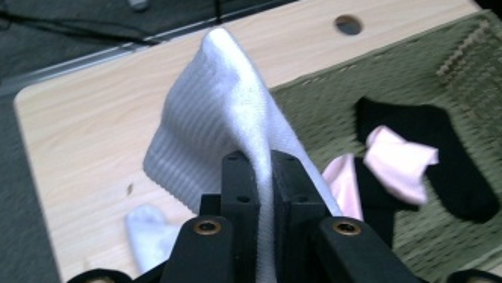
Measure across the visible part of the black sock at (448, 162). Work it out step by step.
Real size ≈ 22.8 cm
Opposite edges: (368, 98), (500, 204)
Size in the image = sqrt((500 - 368)^2 + (204 - 98)^2) = 169 px
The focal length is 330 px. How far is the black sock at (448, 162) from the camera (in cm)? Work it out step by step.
Distance = focal length * real size / size in the image = 330 * 22.8 / 169 = 44.5 cm
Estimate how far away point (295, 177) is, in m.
0.096
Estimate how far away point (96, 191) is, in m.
0.433
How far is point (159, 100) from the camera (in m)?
0.491
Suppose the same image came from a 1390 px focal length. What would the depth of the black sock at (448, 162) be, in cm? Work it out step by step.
Distance = focal length * real size / size in the image = 1390 * 22.8 / 169 = 187.5 cm
